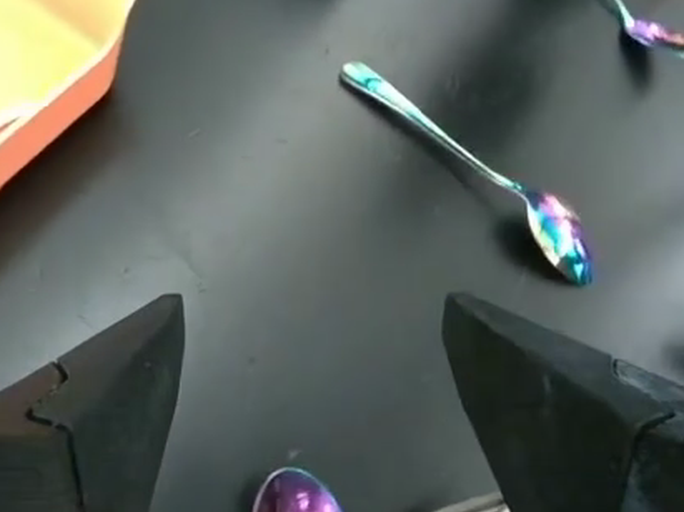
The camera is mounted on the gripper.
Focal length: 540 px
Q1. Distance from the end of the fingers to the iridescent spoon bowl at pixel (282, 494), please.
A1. 15.8 centimeters

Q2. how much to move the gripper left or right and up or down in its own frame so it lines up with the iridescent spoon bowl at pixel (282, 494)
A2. 0.4 centimeters left / 13.4 centimeters down

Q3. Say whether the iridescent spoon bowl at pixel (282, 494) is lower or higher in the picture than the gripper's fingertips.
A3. lower

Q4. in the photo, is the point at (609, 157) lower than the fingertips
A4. no

